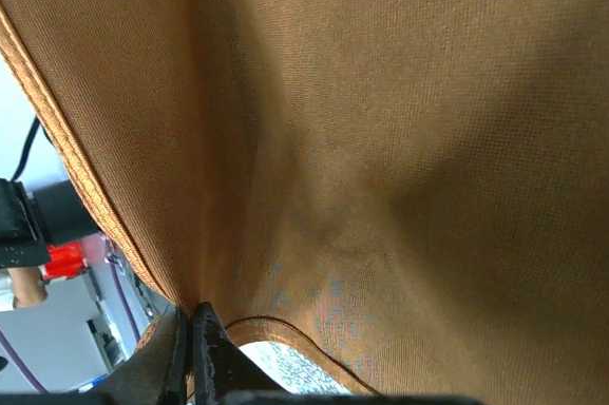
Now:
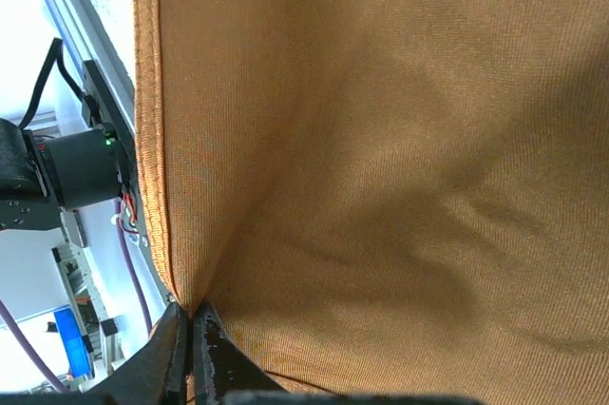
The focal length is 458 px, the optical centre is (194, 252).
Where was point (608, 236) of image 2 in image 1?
[281, 127]
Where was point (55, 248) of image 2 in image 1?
[90, 320]
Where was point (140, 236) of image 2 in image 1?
[123, 264]
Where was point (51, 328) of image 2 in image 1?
hidden
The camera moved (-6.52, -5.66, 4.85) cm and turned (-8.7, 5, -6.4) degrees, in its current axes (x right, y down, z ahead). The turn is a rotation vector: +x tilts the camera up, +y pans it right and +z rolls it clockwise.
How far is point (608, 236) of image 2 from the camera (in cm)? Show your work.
Same point in image 1: (281, 127)
Lens distortion: too large to triangulate
Depth ≈ 9.4 cm
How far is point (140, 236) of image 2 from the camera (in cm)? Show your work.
Same point in image 1: (123, 264)
Lens distortion: small
With the camera's turn undone = (123, 264) rotated by (8.7, -5, 6.4) degrees = (84, 183)
Parallax in x = 84 − 140 = -56 px
Pixels from centre = 84 − 194 = -110 px
Depth = (focal length × move right − pixels from centre × move ahead) / parallax = (458 × (-6.52) − (-110) × 4.85) / (-56) = (-2986.16 − (-533.5)) / (-56) = -2452.66 / (-56) = 43.8 cm
